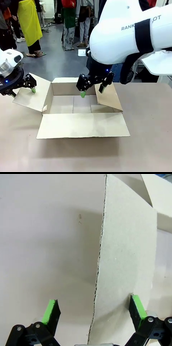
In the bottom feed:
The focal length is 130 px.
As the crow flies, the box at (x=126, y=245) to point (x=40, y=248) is 183 mm.
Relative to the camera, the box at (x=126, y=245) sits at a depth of 131 mm.
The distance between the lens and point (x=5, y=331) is 245 mm.
